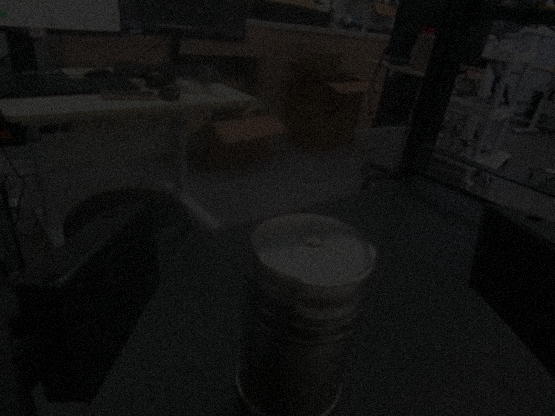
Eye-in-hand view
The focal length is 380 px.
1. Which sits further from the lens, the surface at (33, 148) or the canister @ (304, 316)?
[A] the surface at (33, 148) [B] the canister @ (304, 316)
A
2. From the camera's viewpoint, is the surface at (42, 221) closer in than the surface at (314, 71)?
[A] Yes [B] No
A
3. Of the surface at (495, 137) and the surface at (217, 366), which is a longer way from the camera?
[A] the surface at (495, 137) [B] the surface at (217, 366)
A
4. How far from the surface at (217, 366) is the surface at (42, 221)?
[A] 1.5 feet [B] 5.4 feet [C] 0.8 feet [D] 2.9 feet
B
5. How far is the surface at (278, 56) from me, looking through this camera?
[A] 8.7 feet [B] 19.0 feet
A
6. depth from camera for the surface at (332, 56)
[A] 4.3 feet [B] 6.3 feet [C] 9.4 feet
C
